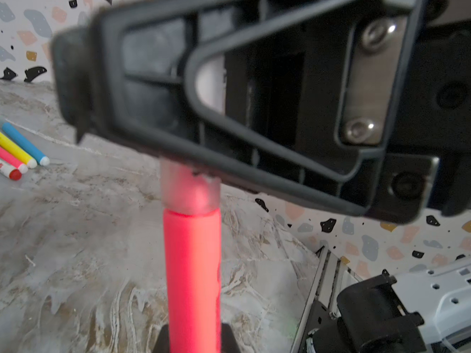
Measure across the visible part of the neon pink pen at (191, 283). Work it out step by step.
True span ≈ 1.5 cm
Edges: (166, 284), (220, 282)
Span in pixels = √((220 - 166)² + (284 - 282)²) = 54 px
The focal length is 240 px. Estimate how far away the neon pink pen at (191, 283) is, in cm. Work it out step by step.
Distance from the camera = focal length · true span / span in pixels = 240 · 1.5 / 54 = 6.7 cm
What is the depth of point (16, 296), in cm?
24.9
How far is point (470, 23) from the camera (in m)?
0.063
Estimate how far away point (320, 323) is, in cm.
41.9
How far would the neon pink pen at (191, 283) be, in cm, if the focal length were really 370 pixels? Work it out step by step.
Distance from the camera = focal length · true span / span in pixels = 370 · 1.5 / 54 = 10.3 cm
